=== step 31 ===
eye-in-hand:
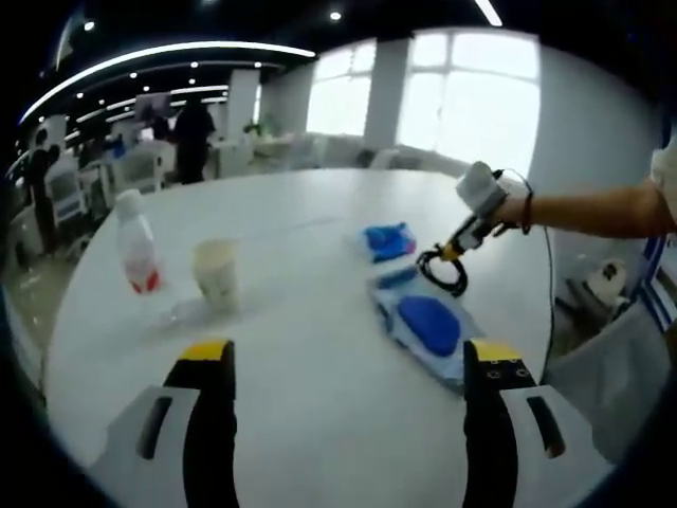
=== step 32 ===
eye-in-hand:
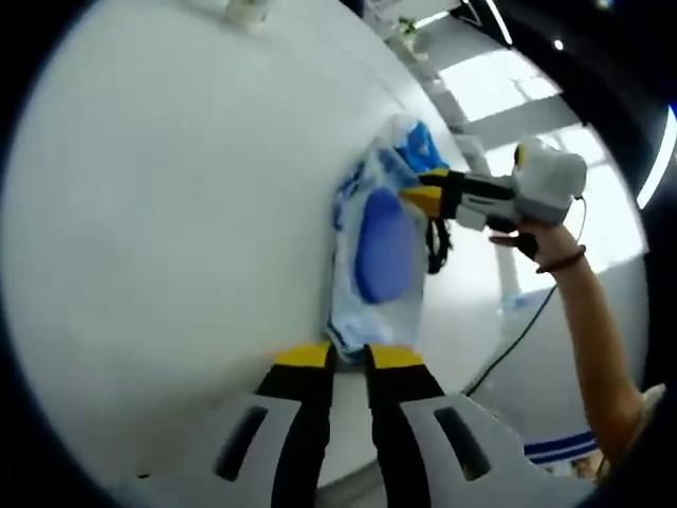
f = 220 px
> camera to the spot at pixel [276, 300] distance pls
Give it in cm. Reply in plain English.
The range from the camera to the spot at pixel [276, 300] is 11.4 cm.
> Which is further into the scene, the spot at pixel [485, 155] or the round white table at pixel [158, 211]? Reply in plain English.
In this photo, of the spot at pixel [485, 155] and the round white table at pixel [158, 211], the more distant one is the spot at pixel [485, 155].
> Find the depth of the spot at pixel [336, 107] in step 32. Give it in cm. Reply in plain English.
The spot at pixel [336, 107] in step 32 lies at roughly 20.7 cm from the camera.
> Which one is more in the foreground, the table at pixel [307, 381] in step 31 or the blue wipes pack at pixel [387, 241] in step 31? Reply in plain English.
Out of the table at pixel [307, 381] in step 31 and the blue wipes pack at pixel [387, 241] in step 31, closest to the camera is the table.
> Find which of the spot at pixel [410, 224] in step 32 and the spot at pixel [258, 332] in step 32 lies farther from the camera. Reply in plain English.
Checking the spot at pixel [410, 224] in step 32 against the spot at pixel [258, 332] in step 32, the farther from the camera turns out to be the spot at pixel [410, 224] in step 32.
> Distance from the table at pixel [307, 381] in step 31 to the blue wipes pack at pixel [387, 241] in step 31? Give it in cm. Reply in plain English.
distance from the blue wipes pack at pixel [387, 241] in step 31 to the table at pixel [307, 381] in step 31 is roughly 33.0 cm
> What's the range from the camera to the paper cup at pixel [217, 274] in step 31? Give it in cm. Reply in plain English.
The distance from the camera to the paper cup at pixel [217, 274] in step 31 is 23.1 cm.
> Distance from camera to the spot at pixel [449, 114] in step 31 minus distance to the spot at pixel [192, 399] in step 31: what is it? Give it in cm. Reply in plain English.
The offset in depth of the spot at pixel [449, 114] in step 31 relative to the spot at pixel [192, 399] in step 31 is 189.4 cm.
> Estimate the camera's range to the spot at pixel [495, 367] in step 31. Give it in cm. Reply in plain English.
Seen from the camera, the spot at pixel [495, 367] in step 31 lies at a depth of 7.2 cm.
